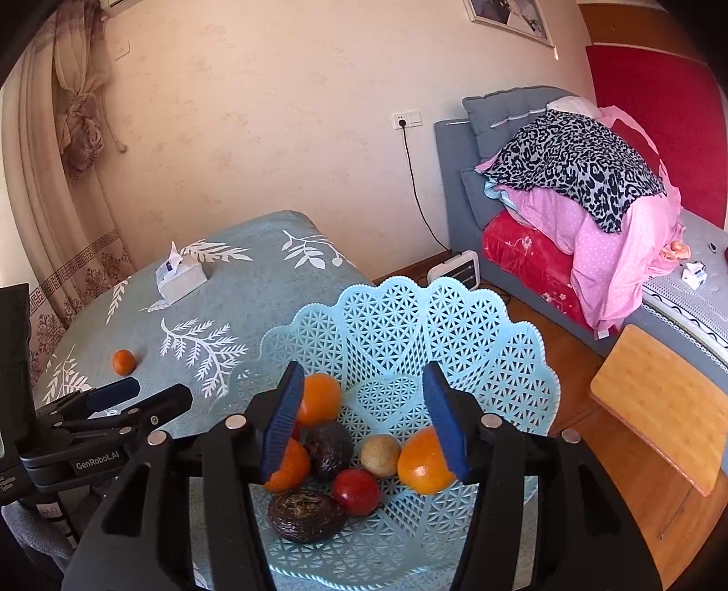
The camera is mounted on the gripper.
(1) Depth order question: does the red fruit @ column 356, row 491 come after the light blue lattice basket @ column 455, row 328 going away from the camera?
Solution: no
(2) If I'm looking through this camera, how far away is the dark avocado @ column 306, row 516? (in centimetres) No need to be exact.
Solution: approx. 10 cm
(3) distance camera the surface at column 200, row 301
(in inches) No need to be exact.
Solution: approx. 16 in
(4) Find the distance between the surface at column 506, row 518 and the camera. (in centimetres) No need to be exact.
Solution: approx. 4 cm
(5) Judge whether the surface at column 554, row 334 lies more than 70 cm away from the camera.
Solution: yes
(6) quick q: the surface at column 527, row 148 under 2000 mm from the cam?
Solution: yes
